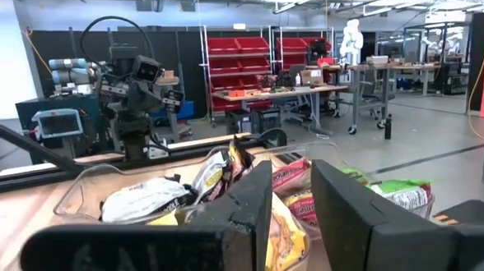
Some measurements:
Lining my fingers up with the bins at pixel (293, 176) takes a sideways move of 1.2 inches right.
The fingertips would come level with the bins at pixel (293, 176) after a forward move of 9.7 inches.
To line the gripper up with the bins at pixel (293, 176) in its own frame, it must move 6.1 inches down.
